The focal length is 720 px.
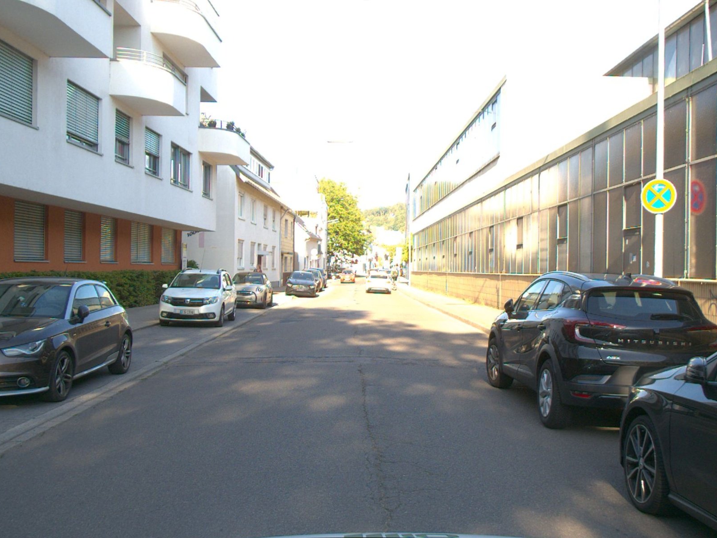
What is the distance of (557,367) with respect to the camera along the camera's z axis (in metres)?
7.39

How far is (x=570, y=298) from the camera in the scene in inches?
303

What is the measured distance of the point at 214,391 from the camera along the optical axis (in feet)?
30.9

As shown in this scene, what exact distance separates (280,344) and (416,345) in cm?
292

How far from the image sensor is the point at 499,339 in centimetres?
1015

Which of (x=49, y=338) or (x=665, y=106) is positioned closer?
(x=49, y=338)

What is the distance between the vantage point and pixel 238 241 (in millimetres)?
40850

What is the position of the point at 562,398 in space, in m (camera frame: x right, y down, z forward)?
(2.06, 1.25, 7.28)

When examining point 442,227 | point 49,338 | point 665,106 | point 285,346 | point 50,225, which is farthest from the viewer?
point 442,227

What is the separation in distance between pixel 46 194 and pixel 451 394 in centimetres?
1249

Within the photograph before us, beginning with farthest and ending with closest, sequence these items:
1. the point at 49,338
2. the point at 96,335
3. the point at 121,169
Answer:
the point at 121,169 → the point at 96,335 → the point at 49,338

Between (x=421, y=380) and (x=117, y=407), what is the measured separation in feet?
13.7

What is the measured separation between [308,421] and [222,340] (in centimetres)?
970

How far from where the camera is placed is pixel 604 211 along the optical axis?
1726 cm

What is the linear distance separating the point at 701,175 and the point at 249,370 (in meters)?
8.55

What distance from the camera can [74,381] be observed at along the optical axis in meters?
9.00

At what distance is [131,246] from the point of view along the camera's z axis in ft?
90.9

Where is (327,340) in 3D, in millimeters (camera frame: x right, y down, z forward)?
(-679, 1508, 15920)

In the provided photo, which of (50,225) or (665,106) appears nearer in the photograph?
(665,106)

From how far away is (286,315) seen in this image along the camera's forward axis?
25216 millimetres

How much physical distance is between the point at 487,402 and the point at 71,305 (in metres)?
5.43

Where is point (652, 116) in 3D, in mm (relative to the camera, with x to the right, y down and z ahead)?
(5827, -2872, 14294)
